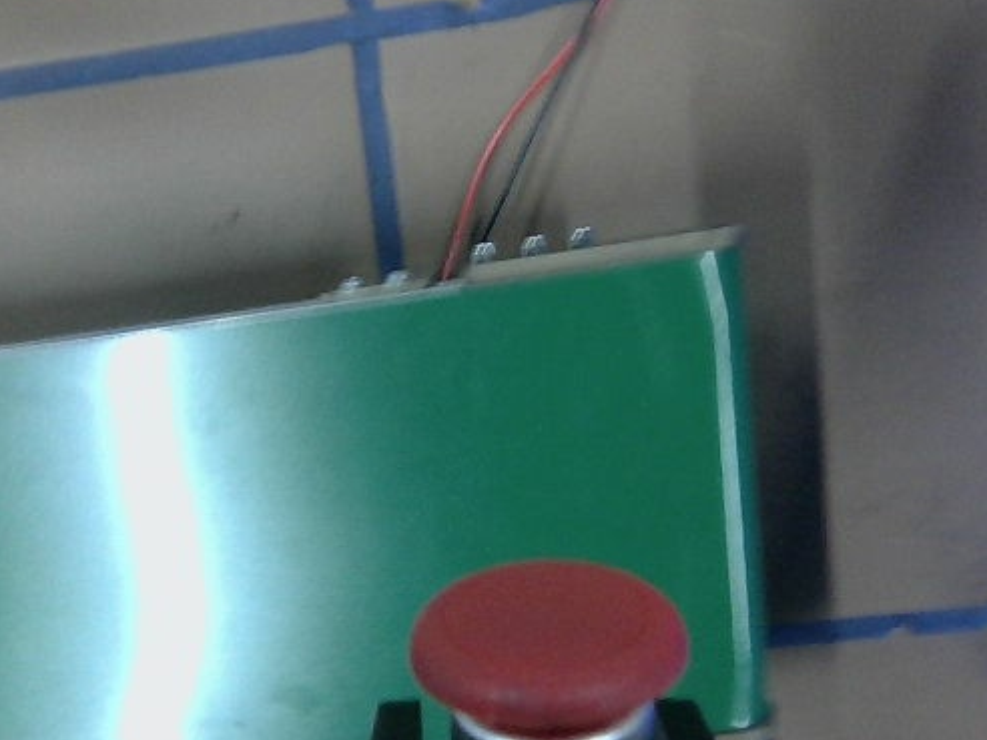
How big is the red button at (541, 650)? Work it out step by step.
True size ≈ 4.1 cm
Opposite edges: (412, 650), (687, 650)
Apparent size = 687 - 412 = 275 px
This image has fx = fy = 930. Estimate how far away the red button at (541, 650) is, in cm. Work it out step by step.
Distance = focal length × true size / apparent size = 930 × 4.1 / 275 = 13.9 cm
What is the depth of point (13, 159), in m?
0.362
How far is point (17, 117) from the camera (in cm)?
35.9
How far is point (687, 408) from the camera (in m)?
0.281
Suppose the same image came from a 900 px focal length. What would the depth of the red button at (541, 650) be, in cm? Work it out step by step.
Distance = focal length × true size / apparent size = 900 × 4.1 / 275 = 13.4 cm
